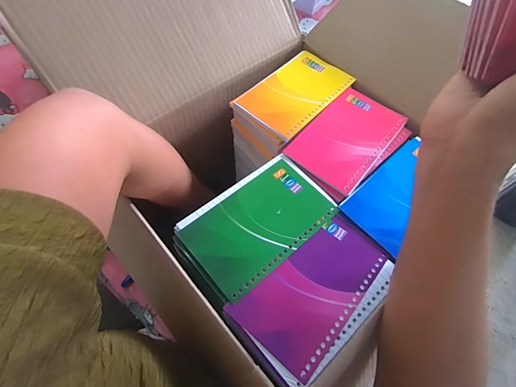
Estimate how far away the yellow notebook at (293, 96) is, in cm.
35.9
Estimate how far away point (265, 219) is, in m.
0.273
